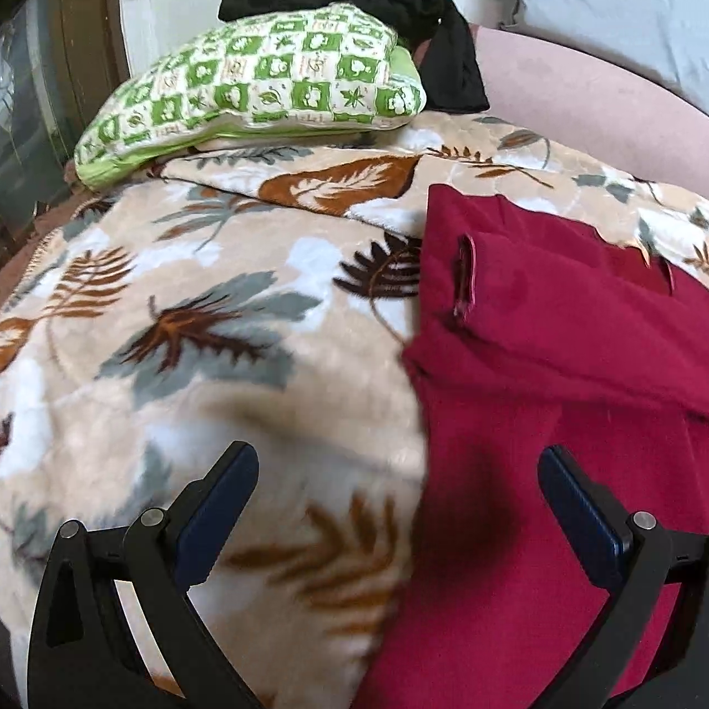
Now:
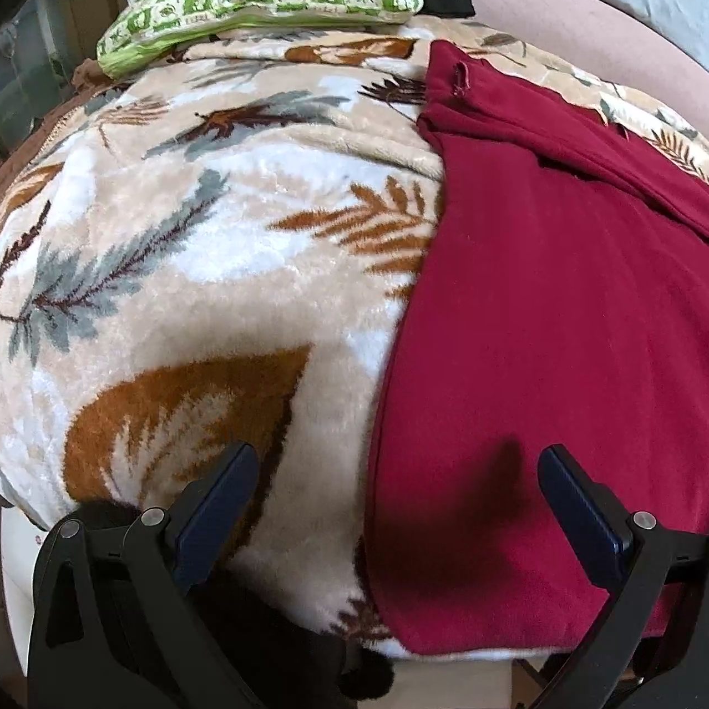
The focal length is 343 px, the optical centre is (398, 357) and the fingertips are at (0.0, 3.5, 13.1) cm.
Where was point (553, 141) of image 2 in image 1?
[585, 381]
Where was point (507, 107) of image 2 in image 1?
[525, 319]
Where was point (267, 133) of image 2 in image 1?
[209, 393]
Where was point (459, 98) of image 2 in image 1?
[459, 322]
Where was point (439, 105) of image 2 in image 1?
[433, 324]
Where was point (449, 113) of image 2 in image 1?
[444, 347]
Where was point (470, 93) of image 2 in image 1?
[474, 314]
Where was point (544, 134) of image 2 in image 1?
[573, 371]
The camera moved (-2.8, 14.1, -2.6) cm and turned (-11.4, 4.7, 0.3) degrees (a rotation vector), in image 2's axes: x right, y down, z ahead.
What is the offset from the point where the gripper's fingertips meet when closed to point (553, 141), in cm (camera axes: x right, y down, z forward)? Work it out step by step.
In image 1: (585, 381)
Lens distortion: too large to triangulate
Depth ≈ 20.4 cm
Right of the camera ≈ 11.9 cm
Down from the camera ≈ -16.5 cm
From the fingertips = (right, down, depth) − fingertips = (11.9, -16.5, 20.4) − (0.0, 3.5, 13.1) = (11.9, -20.0, 7.3) cm
Between the fingers? no
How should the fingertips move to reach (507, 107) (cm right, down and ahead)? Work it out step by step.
In image 1: (525, 319)
Lens distortion: too large to triangulate
Depth ≈ 20.6 cm
Right of the camera ≈ 8.6 cm
Down from the camera ≈ -19.5 cm
From the fingertips = (right, down, depth) − fingertips = (8.6, -19.5, 20.6) − (0.0, 3.5, 13.1) = (8.6, -23.0, 7.5) cm
Between the fingers? no
